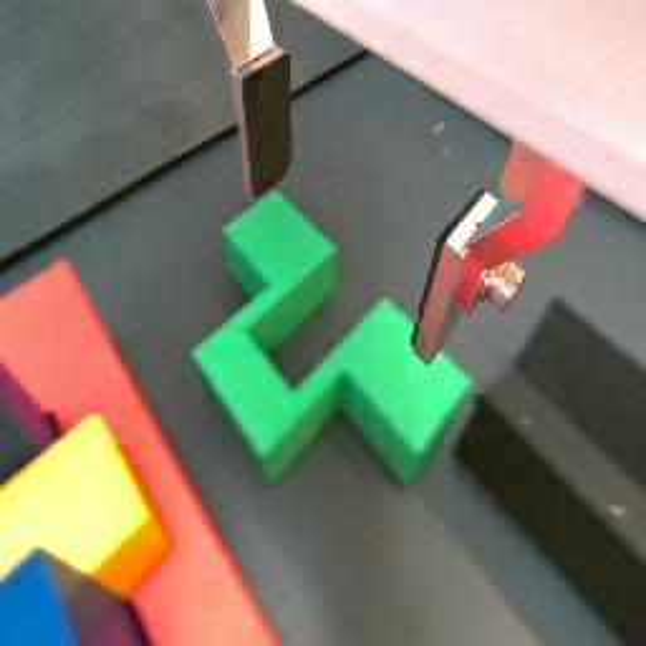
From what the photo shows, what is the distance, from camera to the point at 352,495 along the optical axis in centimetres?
20.8

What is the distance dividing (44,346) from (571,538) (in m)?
0.25

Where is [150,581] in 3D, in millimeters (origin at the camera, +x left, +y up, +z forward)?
(58, -68, 138)

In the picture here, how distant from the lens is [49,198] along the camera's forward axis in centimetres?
28.3

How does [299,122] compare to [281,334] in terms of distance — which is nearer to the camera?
[281,334]

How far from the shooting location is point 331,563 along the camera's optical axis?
7.57 inches

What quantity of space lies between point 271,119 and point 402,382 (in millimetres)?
115

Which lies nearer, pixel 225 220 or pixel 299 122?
pixel 225 220

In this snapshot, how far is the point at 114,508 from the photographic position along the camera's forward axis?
0.12 metres

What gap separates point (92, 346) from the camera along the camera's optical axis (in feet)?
0.60

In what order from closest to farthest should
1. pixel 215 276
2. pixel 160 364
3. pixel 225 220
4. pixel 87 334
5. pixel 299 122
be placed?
pixel 87 334, pixel 160 364, pixel 215 276, pixel 225 220, pixel 299 122

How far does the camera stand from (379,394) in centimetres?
20.3

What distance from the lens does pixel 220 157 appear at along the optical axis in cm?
34.2

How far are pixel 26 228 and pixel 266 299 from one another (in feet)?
0.61

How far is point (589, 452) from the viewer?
21.4 centimetres

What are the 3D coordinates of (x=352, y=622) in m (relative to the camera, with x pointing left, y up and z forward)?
(-0.017, -0.103, 0.181)

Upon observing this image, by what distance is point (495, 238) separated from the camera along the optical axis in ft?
0.35

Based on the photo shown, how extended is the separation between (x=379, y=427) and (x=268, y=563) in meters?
0.07

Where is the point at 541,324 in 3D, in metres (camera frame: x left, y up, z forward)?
(-0.132, 0.001, 0.230)

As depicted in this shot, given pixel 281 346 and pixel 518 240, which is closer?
pixel 518 240

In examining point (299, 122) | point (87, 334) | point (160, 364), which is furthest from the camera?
point (299, 122)

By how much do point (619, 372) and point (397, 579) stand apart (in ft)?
0.47

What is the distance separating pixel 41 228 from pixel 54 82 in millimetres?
79
